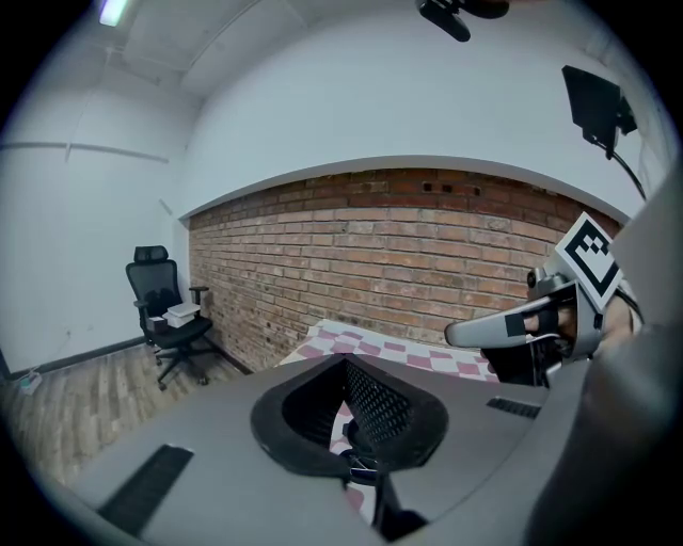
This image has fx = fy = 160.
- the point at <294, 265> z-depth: 824 mm
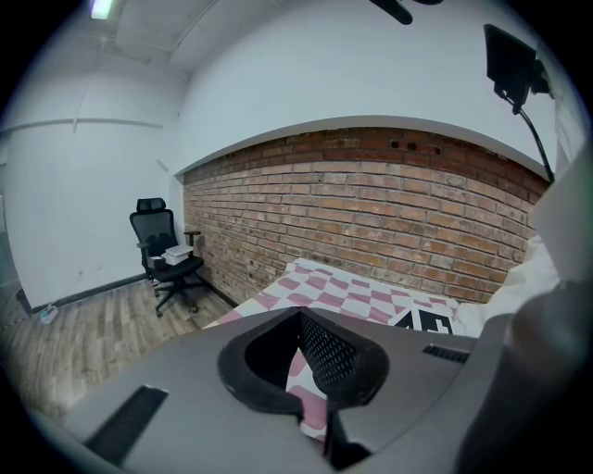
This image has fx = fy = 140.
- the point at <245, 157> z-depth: 894 mm
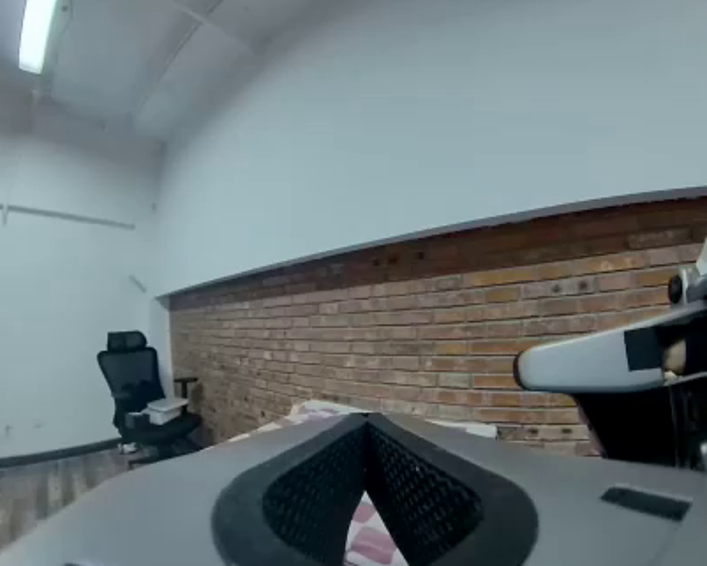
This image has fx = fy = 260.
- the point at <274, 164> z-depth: 1292 mm
